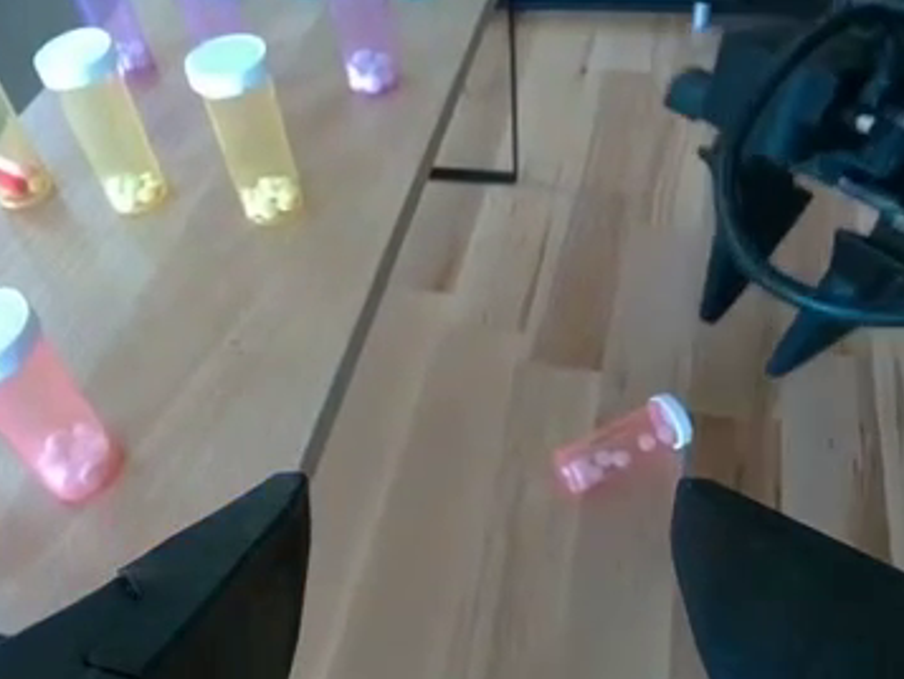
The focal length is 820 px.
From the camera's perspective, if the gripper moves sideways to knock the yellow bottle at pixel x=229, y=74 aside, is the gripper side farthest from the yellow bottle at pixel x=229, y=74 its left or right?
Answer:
right
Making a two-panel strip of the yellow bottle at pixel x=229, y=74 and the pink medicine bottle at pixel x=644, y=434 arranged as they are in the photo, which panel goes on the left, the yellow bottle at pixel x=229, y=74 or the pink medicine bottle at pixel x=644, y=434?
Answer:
the yellow bottle
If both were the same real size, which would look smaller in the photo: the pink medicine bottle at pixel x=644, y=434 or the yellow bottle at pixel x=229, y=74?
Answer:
the pink medicine bottle
